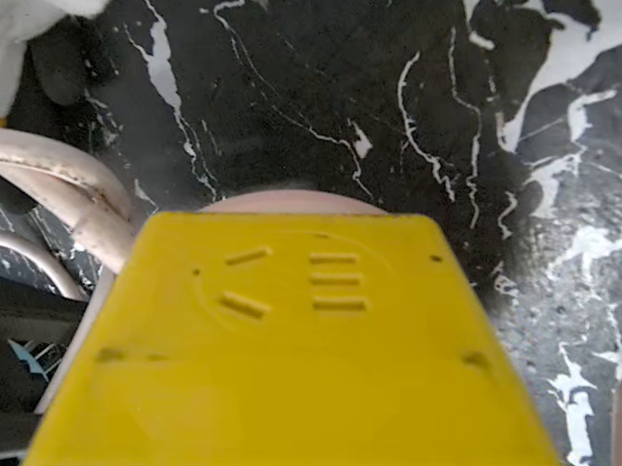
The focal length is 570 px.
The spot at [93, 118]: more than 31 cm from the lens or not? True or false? False.
